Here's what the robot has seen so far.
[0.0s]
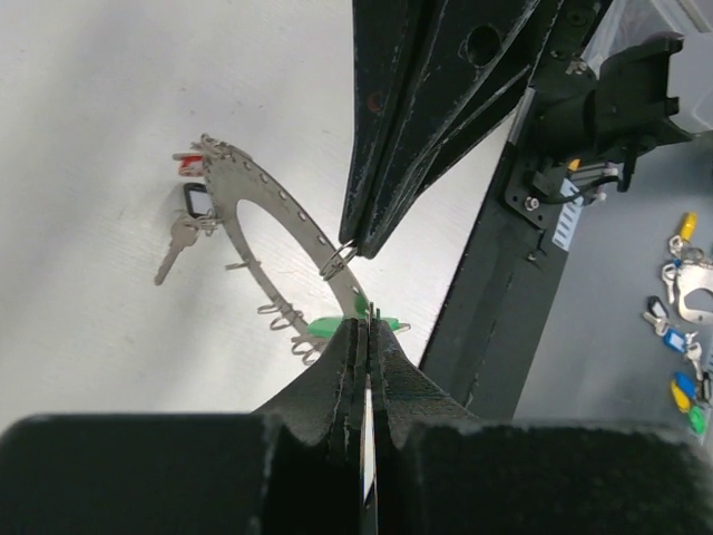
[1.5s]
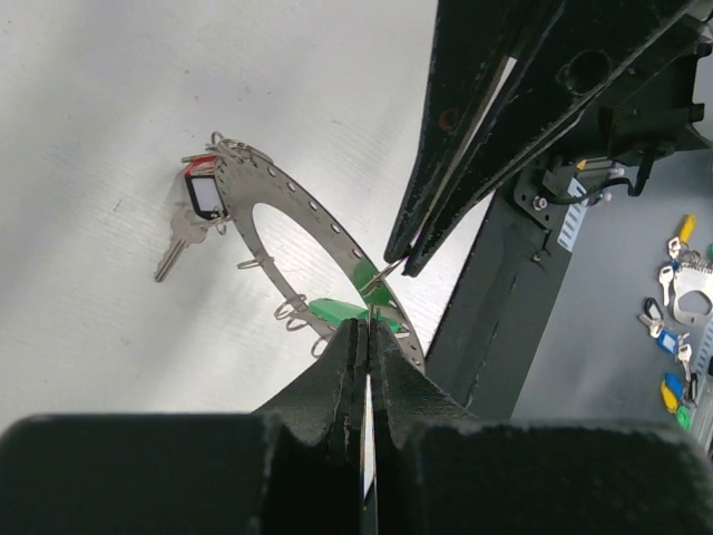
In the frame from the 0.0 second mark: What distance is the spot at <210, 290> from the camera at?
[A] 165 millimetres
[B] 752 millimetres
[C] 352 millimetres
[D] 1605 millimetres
C

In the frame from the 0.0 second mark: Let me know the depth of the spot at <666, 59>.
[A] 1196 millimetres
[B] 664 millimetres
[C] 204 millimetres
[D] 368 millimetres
D

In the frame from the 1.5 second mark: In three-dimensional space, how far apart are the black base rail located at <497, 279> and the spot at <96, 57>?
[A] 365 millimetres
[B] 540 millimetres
A

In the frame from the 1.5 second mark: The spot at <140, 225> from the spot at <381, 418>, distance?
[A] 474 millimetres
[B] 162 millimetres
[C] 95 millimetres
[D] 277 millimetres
D

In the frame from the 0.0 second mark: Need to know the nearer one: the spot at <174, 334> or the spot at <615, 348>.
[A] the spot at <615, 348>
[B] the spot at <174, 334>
B

